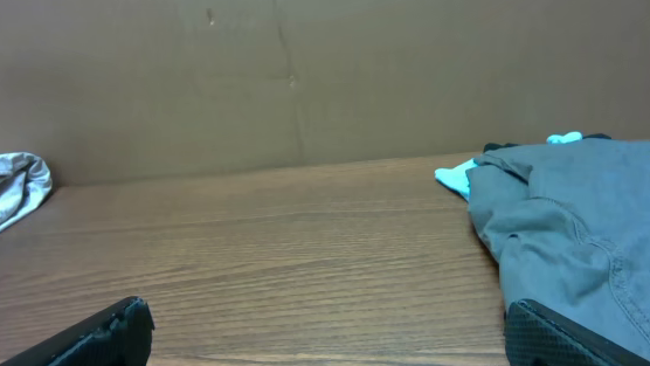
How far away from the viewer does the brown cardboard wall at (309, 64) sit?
Around 58.5 cm
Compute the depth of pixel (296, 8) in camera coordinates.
Around 55.0 cm
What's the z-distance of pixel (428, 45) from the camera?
Around 56.3 cm
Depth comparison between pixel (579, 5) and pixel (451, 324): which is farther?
Pixel (579, 5)
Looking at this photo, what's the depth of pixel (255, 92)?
Around 60.9 cm
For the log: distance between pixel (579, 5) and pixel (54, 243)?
Around 80.8 cm
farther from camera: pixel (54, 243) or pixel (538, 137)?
Pixel (538, 137)
